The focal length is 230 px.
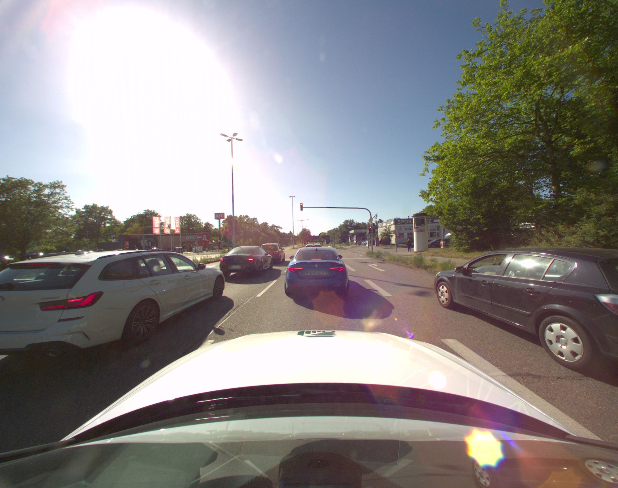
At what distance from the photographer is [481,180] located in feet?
51.4

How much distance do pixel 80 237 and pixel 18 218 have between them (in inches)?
2700

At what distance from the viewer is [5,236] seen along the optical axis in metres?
19.7

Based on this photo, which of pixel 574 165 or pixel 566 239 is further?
pixel 574 165

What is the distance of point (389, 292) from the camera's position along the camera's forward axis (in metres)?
7.03

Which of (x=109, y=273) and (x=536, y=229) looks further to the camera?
(x=536, y=229)

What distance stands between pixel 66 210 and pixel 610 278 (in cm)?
3607

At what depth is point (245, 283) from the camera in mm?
8995

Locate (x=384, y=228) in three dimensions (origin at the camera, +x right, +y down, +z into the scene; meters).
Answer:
(20.07, -3.99, 65.28)

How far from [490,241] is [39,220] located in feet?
127

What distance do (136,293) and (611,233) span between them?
15.7 metres

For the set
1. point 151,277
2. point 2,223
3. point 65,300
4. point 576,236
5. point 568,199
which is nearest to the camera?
point 65,300

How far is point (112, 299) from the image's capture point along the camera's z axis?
318 centimetres

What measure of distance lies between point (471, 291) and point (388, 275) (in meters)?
6.40

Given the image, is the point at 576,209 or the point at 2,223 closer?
the point at 576,209

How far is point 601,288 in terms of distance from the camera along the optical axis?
257 cm

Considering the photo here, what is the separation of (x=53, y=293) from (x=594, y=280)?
21.2 feet

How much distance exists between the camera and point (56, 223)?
22.8 metres

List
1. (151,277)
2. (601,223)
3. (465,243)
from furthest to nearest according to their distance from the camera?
(465,243)
(601,223)
(151,277)

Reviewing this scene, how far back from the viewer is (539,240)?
11.6 metres

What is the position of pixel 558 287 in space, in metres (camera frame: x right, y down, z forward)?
(3.15, 0.57, 2.98)

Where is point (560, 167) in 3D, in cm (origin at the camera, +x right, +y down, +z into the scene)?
(1385, -413, 1296)

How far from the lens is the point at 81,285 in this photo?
9.63ft
